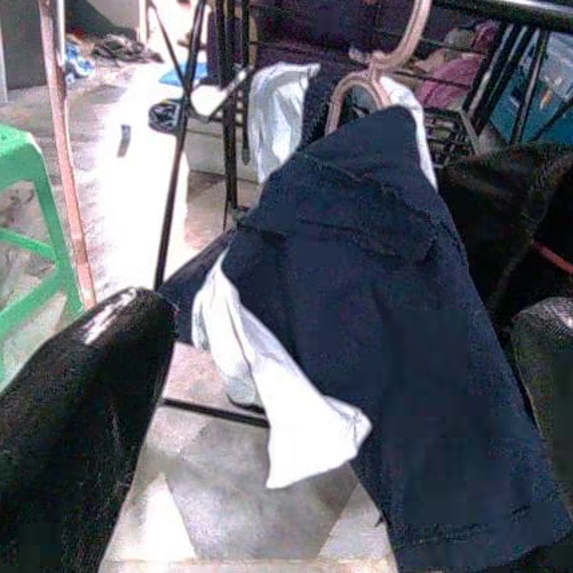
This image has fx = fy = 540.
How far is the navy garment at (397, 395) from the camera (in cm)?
32.6
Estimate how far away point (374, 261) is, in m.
0.330
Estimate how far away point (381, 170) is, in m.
0.306
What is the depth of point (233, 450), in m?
0.953
